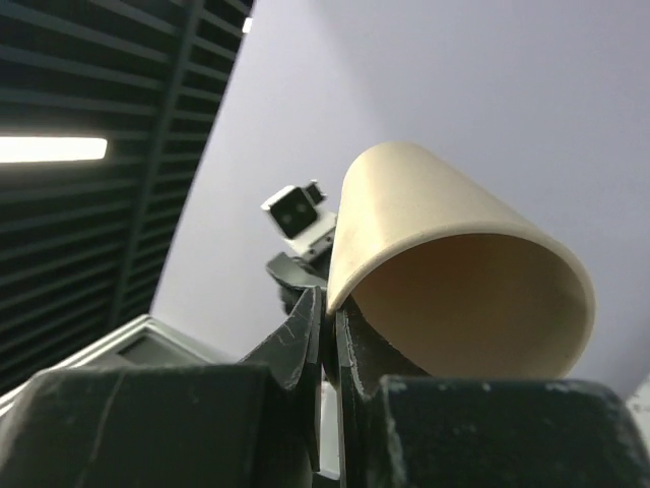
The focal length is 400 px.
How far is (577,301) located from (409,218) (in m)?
0.061

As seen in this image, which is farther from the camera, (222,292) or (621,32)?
(222,292)

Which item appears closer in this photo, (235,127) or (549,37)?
(549,37)

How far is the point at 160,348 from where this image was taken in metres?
0.984

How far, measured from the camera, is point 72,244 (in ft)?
7.017

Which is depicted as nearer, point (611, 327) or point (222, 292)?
point (611, 327)

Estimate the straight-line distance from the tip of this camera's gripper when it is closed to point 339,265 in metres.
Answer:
0.022

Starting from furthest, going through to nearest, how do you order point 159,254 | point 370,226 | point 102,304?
point 159,254, point 102,304, point 370,226

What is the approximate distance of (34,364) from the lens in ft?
7.244

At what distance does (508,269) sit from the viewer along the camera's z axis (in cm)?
16.4

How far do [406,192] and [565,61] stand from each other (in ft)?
2.137

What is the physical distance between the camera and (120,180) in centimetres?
219.8

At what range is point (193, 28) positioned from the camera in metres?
2.112

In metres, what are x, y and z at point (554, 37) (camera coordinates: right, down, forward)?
(0.346, -0.333, 0.617)

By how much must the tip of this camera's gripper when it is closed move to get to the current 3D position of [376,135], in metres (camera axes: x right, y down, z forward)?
(0.079, -0.224, 0.572)

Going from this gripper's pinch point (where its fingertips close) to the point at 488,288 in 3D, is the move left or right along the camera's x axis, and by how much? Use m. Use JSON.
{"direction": "right", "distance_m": 0.069}

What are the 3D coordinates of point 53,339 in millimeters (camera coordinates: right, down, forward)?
(-1602, 508, 2261)

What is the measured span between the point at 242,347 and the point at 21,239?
1559 millimetres

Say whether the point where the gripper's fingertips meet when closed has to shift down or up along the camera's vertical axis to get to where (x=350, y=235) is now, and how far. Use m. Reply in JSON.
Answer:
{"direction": "up", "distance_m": 0.023}

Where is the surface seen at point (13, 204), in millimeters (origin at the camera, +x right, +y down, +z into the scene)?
(-1370, -194, 1693)

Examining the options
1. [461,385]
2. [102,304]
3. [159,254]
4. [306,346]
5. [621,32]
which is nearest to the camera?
[461,385]

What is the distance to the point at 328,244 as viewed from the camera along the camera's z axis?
0.377 meters

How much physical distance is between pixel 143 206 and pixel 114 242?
27.5 centimetres

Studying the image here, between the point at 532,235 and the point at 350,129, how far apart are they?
0.660 meters

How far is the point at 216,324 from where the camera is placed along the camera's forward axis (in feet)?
2.963

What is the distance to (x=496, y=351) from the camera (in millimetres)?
156

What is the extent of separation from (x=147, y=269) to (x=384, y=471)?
3.102m
